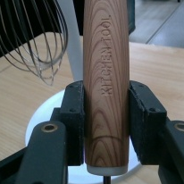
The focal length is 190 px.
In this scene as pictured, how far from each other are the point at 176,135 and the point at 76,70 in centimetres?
18.7

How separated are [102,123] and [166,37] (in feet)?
6.857

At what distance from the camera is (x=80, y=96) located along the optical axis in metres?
0.088

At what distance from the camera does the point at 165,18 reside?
2.357 m

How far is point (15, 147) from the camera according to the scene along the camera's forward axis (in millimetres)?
304

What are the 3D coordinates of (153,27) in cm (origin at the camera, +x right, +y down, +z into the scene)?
(70.1, -74.2, 220.7)

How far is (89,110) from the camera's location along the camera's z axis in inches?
3.65

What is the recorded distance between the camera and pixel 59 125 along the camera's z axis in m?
0.073

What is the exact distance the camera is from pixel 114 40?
9.3 cm

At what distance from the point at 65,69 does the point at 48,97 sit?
107 millimetres

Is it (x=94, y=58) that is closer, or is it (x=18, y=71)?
(x=94, y=58)

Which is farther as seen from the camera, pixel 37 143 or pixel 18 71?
pixel 18 71

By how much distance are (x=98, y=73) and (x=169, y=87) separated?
1.014ft

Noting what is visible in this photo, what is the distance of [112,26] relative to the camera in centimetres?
9.3

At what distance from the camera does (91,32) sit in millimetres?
95

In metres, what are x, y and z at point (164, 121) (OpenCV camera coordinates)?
(0.028, 0.012, 0.075)

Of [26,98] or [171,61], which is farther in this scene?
[171,61]
